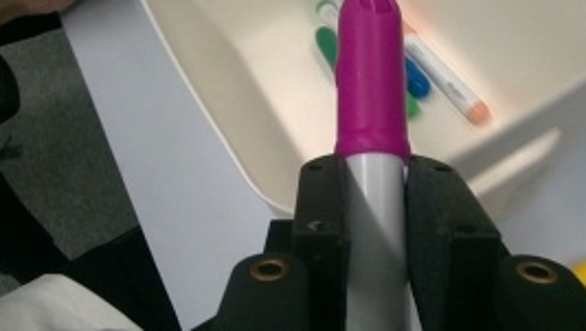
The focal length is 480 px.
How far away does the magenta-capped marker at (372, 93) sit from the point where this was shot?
Roughly 4.6 in.
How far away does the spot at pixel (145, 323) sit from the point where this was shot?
Roughly 15.8 in.
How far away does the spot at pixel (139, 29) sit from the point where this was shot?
Roughly 17.6 in.
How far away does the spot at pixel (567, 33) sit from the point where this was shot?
Roughly 9.3 in.
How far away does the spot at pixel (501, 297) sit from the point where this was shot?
Roughly 2.6 in.
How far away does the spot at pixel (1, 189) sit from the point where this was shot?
Roughly 19.5 in.
